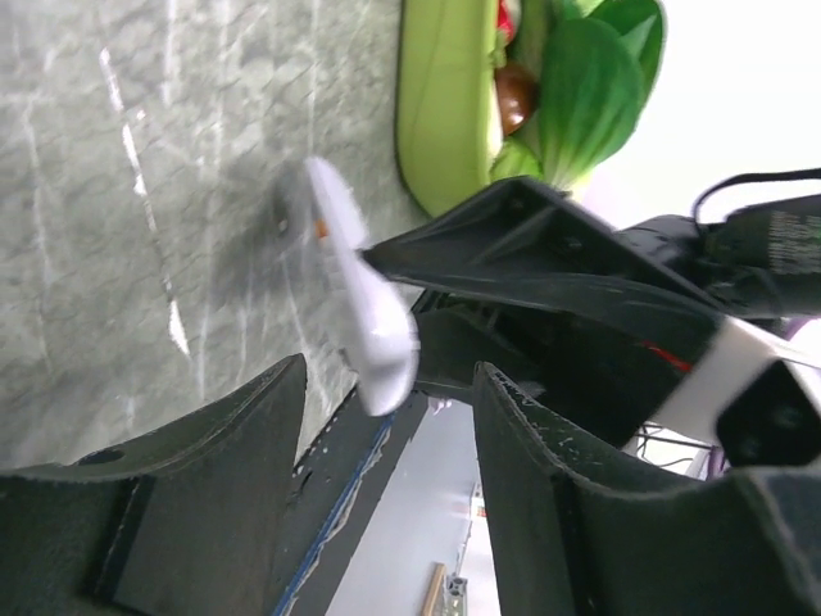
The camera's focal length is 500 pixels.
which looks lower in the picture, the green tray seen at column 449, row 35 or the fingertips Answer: The fingertips are lower in the picture.
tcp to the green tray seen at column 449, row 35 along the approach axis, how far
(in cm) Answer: 31.7 centimeters in the pointing direction.
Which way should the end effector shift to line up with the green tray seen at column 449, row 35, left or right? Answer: Right, that's it.
